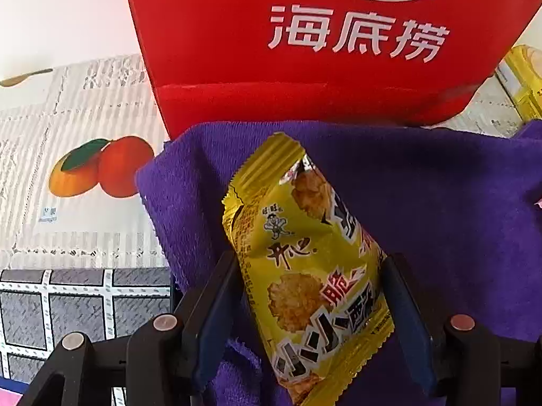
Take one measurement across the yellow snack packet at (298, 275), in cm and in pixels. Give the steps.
True span ≈ 4.6 cm
Edge pixels: (246, 294), (379, 247)
Span in the image = √((379 - 246)² + (294 - 247)²) = 141 px
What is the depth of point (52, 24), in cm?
18.9
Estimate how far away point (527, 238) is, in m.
0.203
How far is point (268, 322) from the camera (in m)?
0.095
